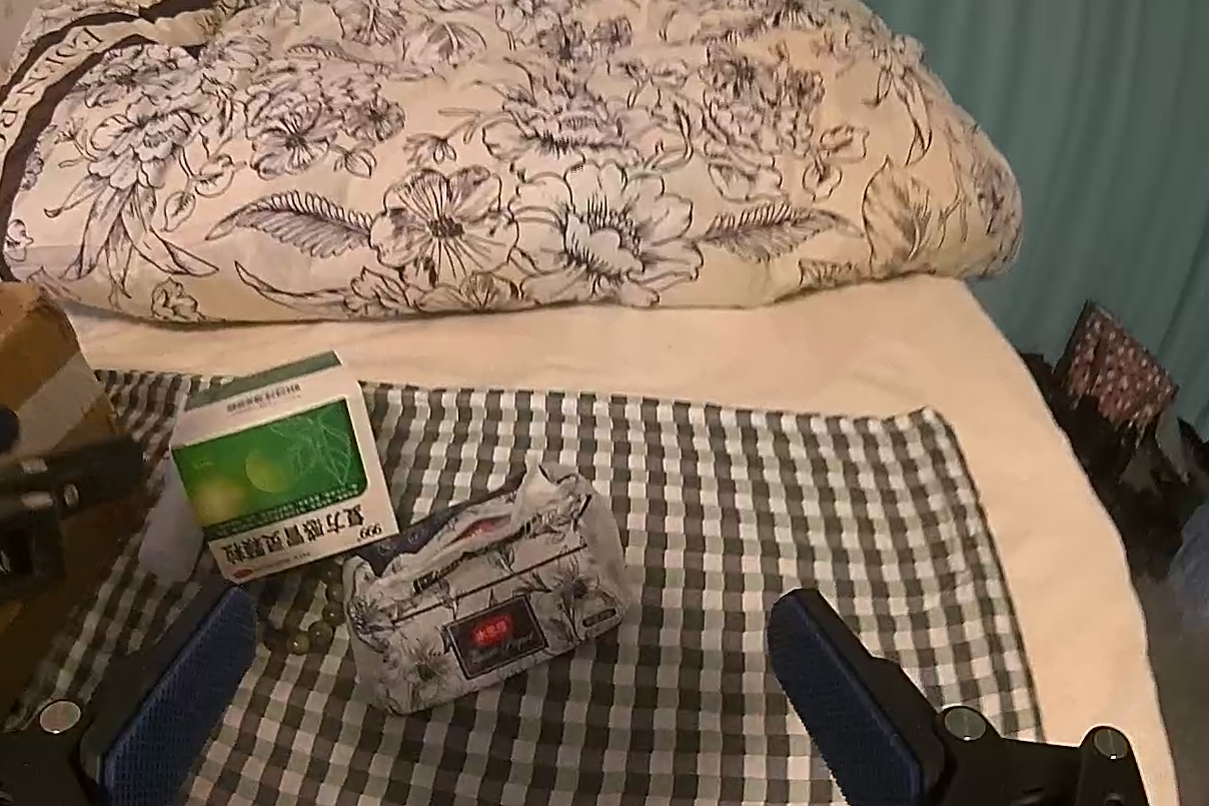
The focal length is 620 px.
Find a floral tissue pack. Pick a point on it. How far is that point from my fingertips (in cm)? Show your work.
Where the fingertips would meet: at (520, 580), depth ≈ 12.9 cm
Floral tissue pack: at (490, 597), depth ≈ 26.1 cm
Ahead = object depth - fingertip depth = 26.1 - 12.9 = 13.2 cm
Right of the fingertips ≈ -1.2 cm
Down from the fingertips ≈ 4.5 cm
Straight-line distance = √(ahead² + right² + down²) = √(13.2² + (-1.2)² + 4.5²) = 14.0 cm
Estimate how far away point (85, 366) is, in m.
0.28
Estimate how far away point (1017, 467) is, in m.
0.30
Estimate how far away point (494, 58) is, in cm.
50.4
